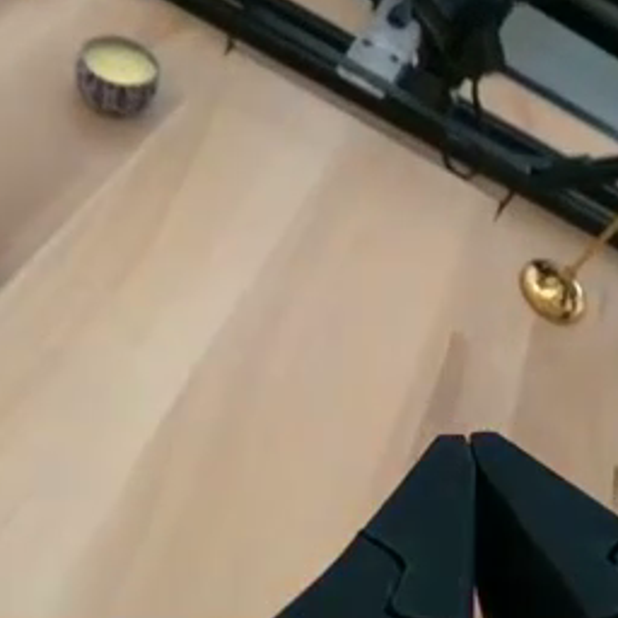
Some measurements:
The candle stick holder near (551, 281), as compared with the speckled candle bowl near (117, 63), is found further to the right in the image.
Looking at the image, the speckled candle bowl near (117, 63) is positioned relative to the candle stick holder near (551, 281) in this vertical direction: up.
